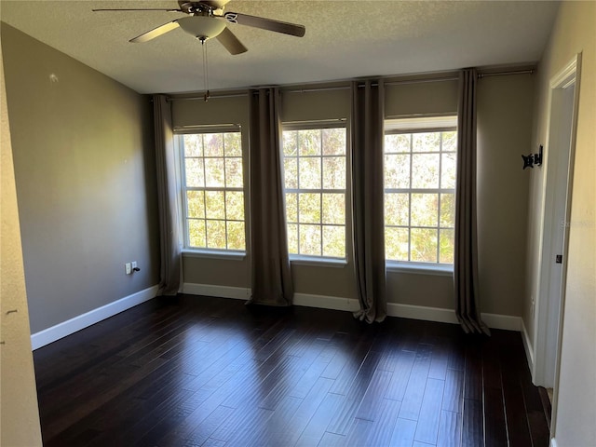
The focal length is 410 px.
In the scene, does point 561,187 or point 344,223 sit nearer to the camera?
point 561,187

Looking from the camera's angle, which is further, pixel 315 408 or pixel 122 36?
pixel 122 36

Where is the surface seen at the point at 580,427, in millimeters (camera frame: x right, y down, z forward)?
(1163, 841, 1688)

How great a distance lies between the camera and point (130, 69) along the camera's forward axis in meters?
4.12

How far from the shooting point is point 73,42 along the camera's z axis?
3.58 metres

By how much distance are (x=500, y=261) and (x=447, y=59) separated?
1894 millimetres

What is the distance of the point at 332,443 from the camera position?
2293mm

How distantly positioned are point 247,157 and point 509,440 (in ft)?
11.7

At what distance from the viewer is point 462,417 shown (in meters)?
2.53

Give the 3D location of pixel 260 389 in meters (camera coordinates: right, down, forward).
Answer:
(-0.27, 1.17, 2.88)

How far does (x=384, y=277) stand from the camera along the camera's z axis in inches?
163

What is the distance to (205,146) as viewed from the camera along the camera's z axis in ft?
16.3

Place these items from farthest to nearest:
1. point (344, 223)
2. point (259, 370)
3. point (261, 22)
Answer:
point (344, 223), point (259, 370), point (261, 22)

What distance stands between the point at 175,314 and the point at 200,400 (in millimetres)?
1833

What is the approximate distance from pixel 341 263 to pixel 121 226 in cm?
248

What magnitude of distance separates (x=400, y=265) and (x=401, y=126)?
4.65 feet

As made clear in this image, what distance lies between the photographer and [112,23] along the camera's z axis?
3223 mm

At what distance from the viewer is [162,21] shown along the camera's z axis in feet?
10.3

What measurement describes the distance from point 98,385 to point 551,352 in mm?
3193

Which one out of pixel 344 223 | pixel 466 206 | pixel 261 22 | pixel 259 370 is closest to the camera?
pixel 261 22

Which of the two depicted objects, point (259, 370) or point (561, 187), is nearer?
point (561, 187)

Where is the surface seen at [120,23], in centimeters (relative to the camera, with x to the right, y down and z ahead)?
(-139, -157, 322)

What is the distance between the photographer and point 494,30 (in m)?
2.98
